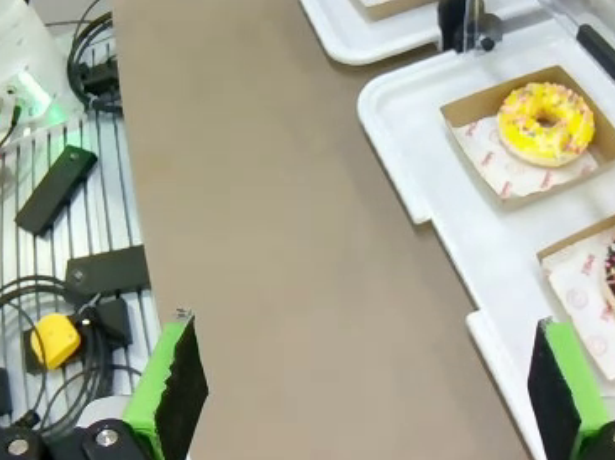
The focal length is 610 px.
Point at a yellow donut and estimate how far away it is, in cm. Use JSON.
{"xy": [545, 120], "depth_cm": 57.4}
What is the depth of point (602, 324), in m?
0.466
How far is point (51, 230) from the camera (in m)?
0.803
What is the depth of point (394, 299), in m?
0.521
